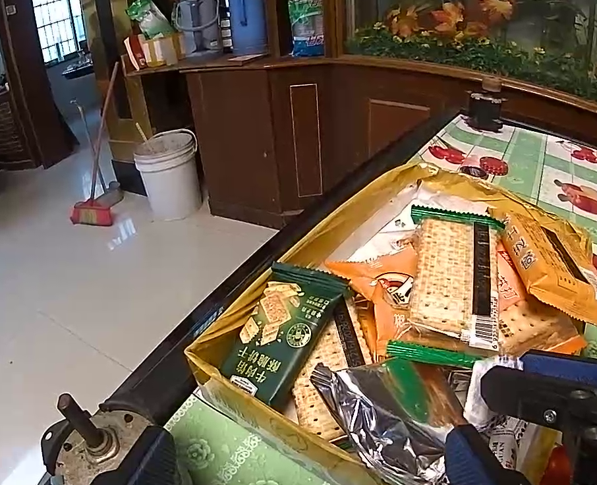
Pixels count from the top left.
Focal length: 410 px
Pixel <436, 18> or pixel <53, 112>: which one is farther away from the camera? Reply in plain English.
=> Out of pixel <436, 18> and pixel <53, 112>, the one further from the camera is pixel <53, 112>.
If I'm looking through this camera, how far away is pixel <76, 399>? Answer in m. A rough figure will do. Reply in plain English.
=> From the lens, pixel <76, 399> is about 1.1 meters away.
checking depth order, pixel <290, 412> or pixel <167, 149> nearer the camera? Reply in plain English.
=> Between pixel <290, 412> and pixel <167, 149>, the one that comes first in depth is pixel <290, 412>.
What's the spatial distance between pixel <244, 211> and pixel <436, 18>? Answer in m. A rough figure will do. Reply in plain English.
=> Measured in 3D, the distance from pixel <244, 211> to pixel <436, 18> is 1.1 meters.
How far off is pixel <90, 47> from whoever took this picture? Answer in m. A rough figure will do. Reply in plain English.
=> From the lens, pixel <90, 47> is about 1.9 meters away.
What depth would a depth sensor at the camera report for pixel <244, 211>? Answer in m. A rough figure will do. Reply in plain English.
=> From the look of it, pixel <244, 211> is 1.8 meters from the camera.
